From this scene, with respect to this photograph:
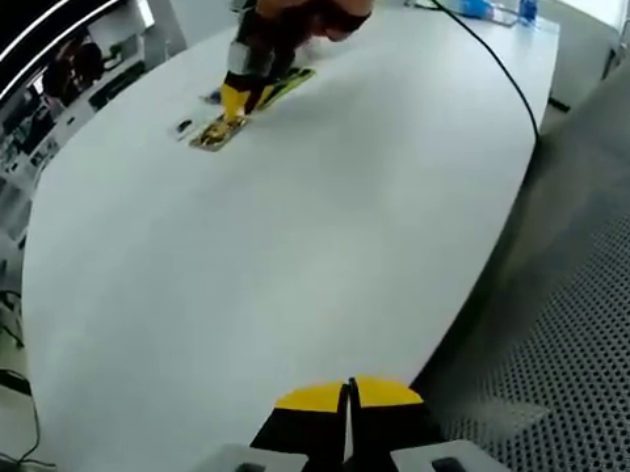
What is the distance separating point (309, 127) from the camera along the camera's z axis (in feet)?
0.88

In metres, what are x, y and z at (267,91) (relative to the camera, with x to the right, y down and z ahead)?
(-0.058, -0.166, 0.285)

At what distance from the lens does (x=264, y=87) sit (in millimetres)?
271

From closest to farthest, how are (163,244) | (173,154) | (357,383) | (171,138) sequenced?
1. (357,383)
2. (163,244)
3. (173,154)
4. (171,138)

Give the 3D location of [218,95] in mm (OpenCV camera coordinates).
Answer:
(-157, -224, 384)

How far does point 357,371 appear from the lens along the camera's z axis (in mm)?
135

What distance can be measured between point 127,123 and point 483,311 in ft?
2.16

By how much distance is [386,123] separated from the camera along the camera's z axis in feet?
0.82

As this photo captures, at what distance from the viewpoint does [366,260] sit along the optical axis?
0.17 meters

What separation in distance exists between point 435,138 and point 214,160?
21.9 centimetres

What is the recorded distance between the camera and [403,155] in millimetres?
220

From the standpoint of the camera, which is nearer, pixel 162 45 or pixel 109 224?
pixel 109 224

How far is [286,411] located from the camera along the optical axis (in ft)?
0.25

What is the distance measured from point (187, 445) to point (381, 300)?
155 millimetres

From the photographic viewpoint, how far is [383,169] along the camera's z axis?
0.704 feet

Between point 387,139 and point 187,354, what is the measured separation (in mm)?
236

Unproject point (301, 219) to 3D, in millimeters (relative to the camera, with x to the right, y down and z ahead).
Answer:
(-10, -12, 201)

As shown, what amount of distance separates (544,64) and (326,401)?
65.1 cm

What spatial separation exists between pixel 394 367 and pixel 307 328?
0.05 metres

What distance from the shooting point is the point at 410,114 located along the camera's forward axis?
25.5 centimetres

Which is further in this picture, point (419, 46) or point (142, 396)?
point (419, 46)

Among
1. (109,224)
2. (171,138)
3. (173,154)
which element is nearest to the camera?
(109,224)

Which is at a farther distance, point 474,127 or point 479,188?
point 474,127
